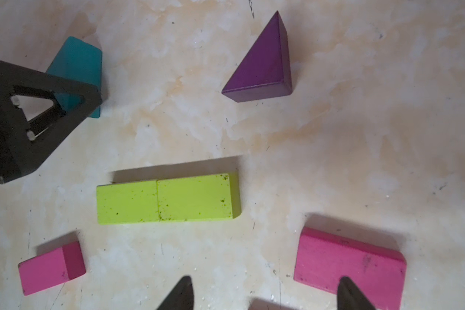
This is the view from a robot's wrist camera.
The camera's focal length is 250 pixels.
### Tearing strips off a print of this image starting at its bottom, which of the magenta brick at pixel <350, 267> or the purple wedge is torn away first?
the magenta brick

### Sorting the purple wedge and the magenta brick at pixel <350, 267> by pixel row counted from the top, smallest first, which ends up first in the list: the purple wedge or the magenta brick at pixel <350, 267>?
the purple wedge

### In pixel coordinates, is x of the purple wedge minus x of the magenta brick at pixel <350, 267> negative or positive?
negative

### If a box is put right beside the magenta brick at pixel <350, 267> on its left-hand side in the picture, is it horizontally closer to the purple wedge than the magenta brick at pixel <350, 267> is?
yes

